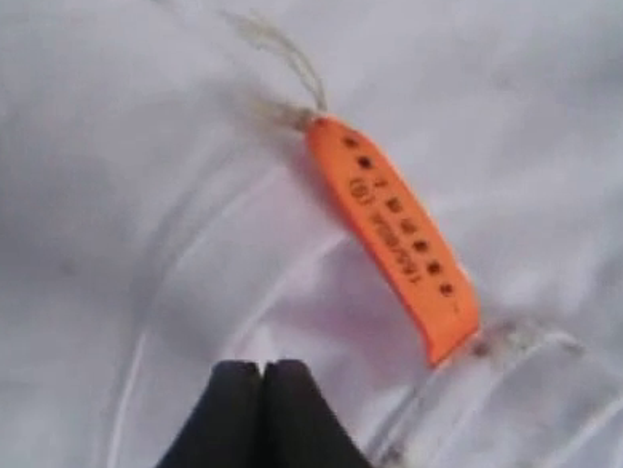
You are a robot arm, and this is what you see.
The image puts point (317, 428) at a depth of 3.8 inches.
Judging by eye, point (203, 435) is 3.6 inches from the camera.
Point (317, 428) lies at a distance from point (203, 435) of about 0.5 inches.
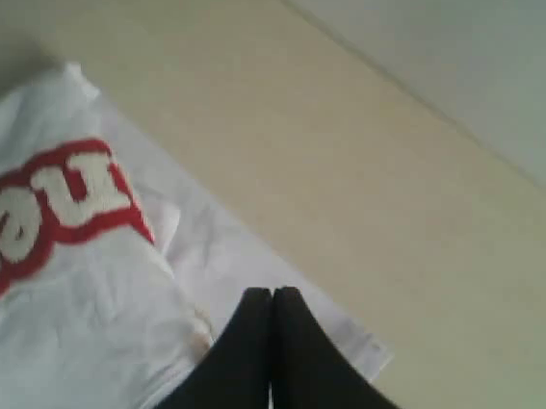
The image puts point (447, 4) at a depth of 12.6 inches.
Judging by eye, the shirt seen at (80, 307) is 11.5 inches from the camera.
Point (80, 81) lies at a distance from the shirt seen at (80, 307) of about 6.9 inches.
